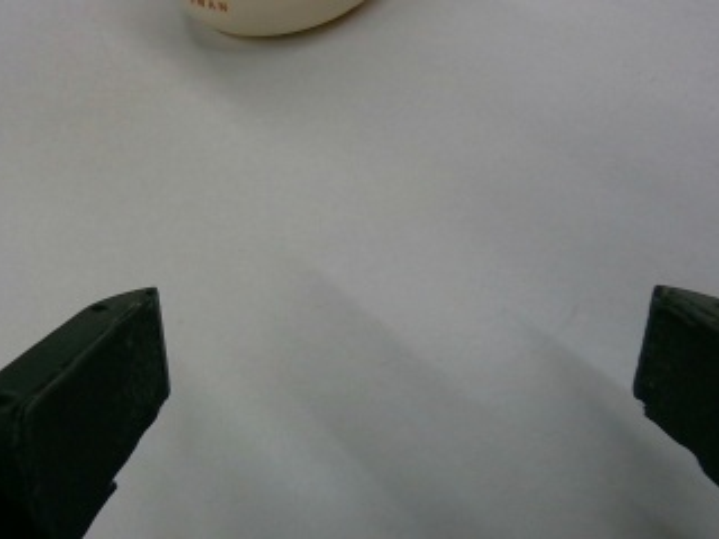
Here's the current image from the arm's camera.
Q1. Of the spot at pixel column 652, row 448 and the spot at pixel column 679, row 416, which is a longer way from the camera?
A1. the spot at pixel column 652, row 448

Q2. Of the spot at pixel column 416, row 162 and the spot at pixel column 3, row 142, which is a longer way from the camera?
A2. the spot at pixel column 3, row 142

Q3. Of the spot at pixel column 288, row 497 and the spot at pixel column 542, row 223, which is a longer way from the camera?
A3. the spot at pixel column 542, row 223

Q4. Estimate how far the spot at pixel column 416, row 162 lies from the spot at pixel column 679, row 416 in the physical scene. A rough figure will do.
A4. 10 centimetres

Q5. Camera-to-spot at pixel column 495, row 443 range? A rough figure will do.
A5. 11 centimetres

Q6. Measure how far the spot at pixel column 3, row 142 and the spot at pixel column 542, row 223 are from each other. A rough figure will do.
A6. 20 centimetres

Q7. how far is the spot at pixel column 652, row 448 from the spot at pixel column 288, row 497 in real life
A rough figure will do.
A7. 8 centimetres

